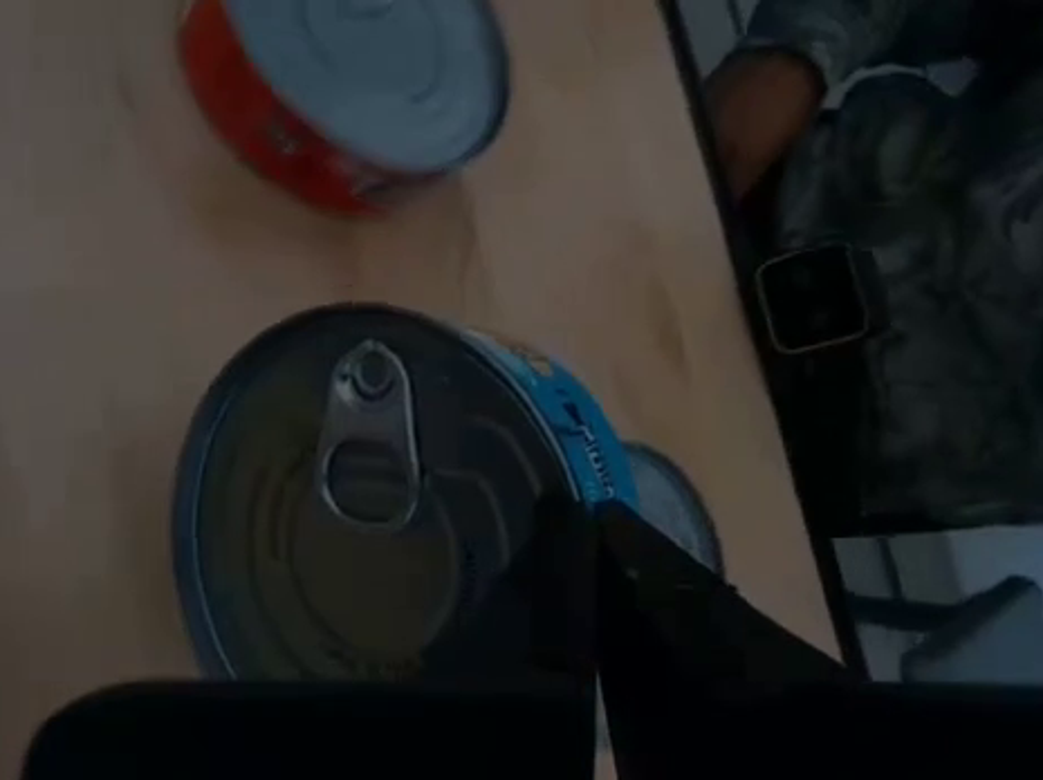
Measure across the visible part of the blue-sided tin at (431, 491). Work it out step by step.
Physical size ≈ 7.8 cm
Edges: (176, 491), (633, 491)
Apparent size = 633 − 176 = 457 px
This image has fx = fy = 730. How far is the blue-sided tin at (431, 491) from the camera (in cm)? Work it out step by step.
Distance from the camera = focal length × physical size ÷ apparent size = 730 × 7.8 ÷ 457 = 12.5 cm
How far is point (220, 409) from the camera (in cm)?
12.4
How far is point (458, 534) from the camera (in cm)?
11.1
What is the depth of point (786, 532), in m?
0.328
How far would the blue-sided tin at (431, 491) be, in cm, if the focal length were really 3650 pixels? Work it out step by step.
Distance from the camera = focal length × physical size ÷ apparent size = 3650 × 7.8 ÷ 457 = 62.3 cm
